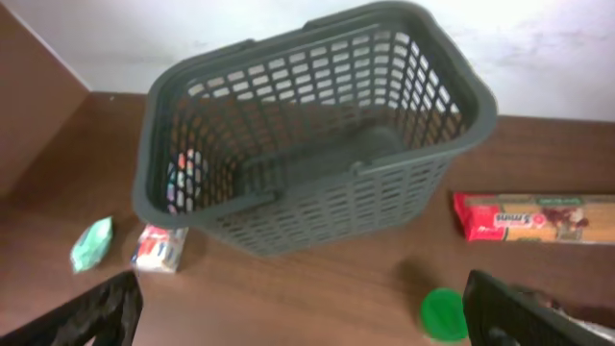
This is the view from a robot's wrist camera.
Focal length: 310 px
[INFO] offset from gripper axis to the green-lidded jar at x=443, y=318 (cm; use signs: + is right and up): (18.2, -27.5)
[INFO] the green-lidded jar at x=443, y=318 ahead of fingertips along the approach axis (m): 0.222
